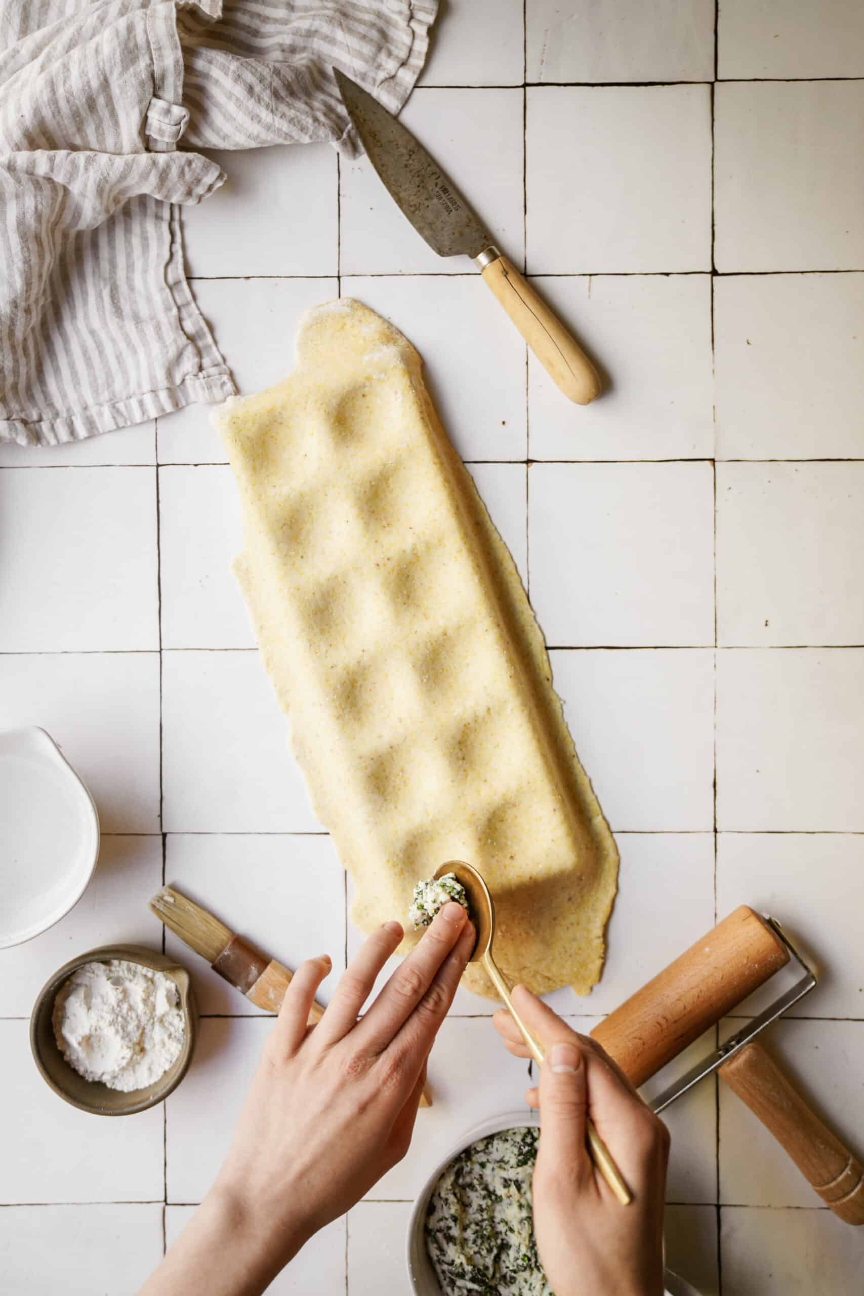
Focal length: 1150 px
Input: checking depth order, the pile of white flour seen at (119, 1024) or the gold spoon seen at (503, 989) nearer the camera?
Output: gold spoon
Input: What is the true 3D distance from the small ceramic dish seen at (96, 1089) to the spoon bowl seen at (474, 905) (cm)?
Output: 23.4
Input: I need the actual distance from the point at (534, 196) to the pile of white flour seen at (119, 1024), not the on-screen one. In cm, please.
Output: 49.2
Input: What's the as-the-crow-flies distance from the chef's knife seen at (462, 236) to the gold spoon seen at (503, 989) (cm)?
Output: 38.4
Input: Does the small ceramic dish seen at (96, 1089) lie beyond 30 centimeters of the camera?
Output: Yep
